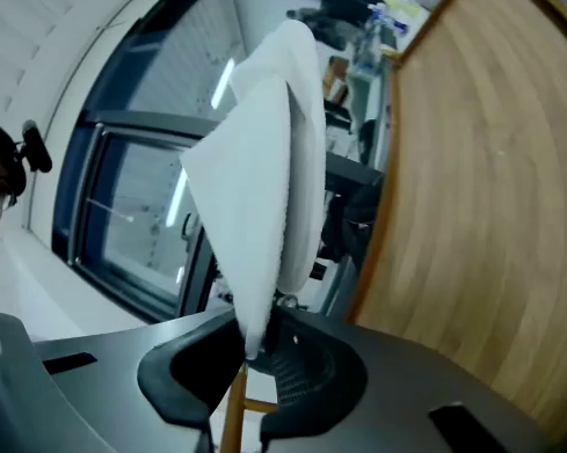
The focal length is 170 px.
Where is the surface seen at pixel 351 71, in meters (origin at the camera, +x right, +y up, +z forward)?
(0.551, 1.131, 1.023)

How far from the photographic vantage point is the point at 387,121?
26.62 inches

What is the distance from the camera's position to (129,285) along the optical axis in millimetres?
682

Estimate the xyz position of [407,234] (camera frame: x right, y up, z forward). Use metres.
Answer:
(0.144, -0.010, 0.188)

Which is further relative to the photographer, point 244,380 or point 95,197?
point 95,197

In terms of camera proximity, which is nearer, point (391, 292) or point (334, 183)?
point (391, 292)

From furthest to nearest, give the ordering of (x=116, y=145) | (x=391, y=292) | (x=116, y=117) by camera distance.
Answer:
(x=116, y=145)
(x=116, y=117)
(x=391, y=292)

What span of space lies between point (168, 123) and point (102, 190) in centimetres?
58.1

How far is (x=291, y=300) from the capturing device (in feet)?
4.68

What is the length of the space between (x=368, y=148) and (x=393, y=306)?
35.54 inches

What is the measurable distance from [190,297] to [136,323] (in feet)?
0.99

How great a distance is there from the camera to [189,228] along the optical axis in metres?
0.68

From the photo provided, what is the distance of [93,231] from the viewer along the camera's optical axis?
646mm

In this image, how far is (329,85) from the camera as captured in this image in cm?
346.9

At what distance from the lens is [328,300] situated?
83.1 centimetres

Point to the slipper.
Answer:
(260, 146)

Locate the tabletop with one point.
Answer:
[503, 194]

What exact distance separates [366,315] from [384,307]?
30 mm

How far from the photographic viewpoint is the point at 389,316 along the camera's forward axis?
0.553 feet
